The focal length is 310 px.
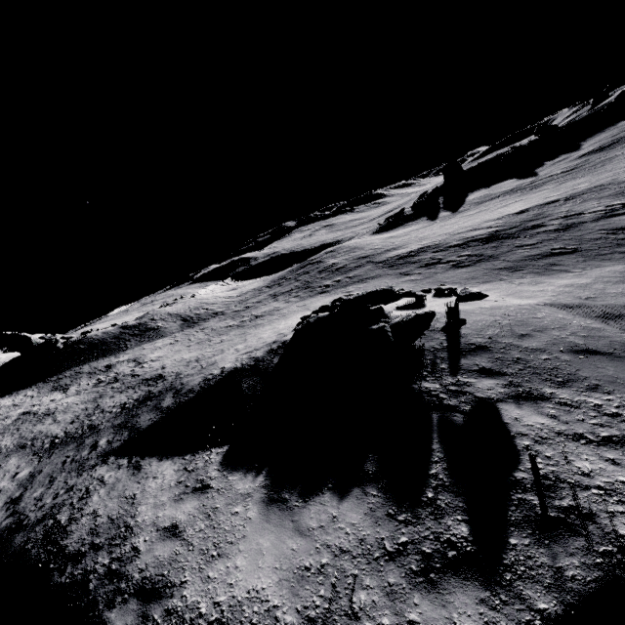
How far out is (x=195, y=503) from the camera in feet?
23.6

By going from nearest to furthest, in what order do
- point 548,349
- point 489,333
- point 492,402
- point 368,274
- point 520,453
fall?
point 520,453, point 492,402, point 548,349, point 489,333, point 368,274

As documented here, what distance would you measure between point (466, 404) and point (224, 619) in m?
5.90

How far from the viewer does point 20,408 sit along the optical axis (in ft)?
76.4

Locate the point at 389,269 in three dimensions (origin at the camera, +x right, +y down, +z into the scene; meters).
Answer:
(5.03, -2.85, 20.50)

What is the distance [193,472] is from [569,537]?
7808 mm

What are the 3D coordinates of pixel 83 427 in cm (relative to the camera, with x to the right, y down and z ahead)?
(-1149, 576, 1568)

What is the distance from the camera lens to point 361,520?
5414mm

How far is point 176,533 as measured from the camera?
6.57m

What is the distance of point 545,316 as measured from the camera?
31.1 feet

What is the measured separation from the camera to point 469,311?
10844mm

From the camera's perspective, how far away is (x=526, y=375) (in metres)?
7.63

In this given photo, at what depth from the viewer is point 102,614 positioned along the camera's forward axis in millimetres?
5496

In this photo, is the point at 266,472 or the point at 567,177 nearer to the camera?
the point at 266,472

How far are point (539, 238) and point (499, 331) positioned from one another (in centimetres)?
962

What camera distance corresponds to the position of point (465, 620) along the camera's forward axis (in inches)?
150

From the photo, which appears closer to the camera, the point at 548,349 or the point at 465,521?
the point at 465,521

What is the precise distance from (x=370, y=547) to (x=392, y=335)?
5.75m

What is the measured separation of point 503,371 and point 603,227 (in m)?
11.8

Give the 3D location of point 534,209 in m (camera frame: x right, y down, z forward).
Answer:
(15.03, -6.97, 21.14)

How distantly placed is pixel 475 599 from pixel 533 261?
45.1 ft

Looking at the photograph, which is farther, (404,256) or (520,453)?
(404,256)

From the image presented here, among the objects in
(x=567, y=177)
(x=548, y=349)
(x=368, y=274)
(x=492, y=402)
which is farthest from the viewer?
(x=567, y=177)
